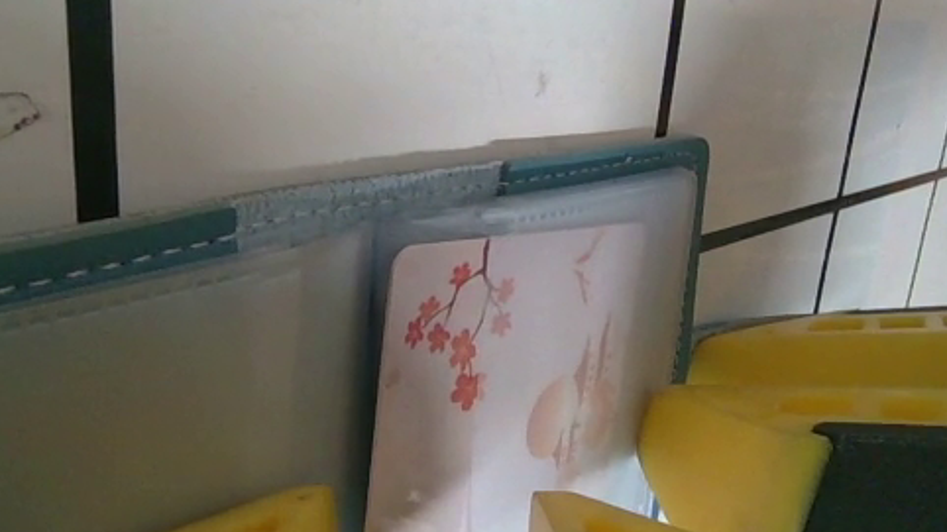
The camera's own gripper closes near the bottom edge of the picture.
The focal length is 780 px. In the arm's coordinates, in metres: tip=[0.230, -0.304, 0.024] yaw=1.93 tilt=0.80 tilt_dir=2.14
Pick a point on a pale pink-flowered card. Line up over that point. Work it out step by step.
Pale pink-flowered card: pixel (505, 397)
Where the gripper would land: (394, 502)
Gap right in the picture ≈ 0.021 m
Gap up in the picture ≈ 0.007 m
Picture right, in the arm's axes = (cos(yaw), sin(yaw)) = (cos(1.93), sin(1.93)) = (-0.352, 0.936)
Picture up, in the arm's axes = (-sin(yaw), cos(yaw)) = (-0.936, -0.352)
Move = gap right × picture right + gap up × picture up = 0.021 × (-0.352, 0.936) + 0.007 × (-0.936, -0.352) = (-0.014, 0.017) m
New position = tip + move = (0.230, -0.304) + (-0.014, 0.017) = (0.216, -0.287) m
Distance to move = √((-0.014)² + 0.017²) = 0.022 m
Lined up before moving (within 0.02 m)? 0.022 ≥ 0.02, so no
